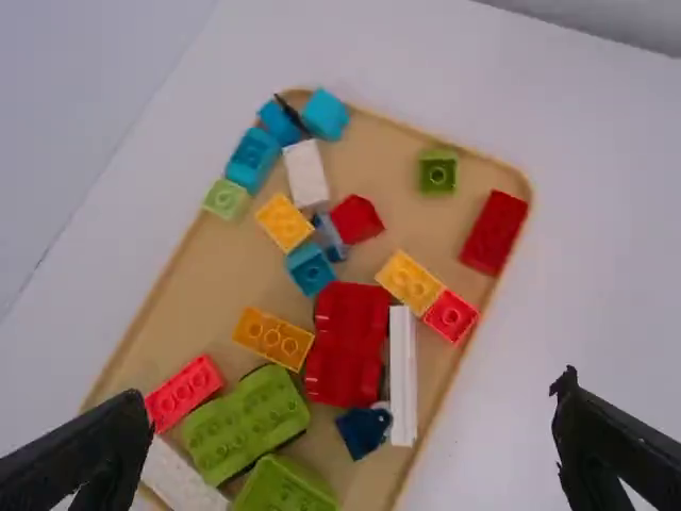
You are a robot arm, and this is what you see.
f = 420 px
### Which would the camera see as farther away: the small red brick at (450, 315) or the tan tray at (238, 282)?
The tan tray

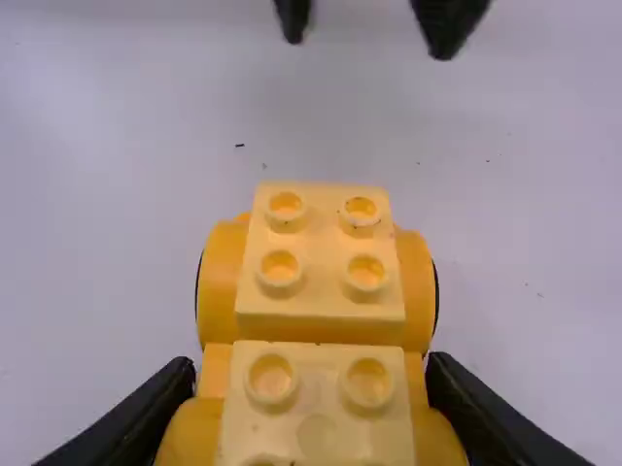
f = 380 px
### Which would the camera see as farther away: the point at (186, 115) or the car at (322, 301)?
The point at (186, 115)

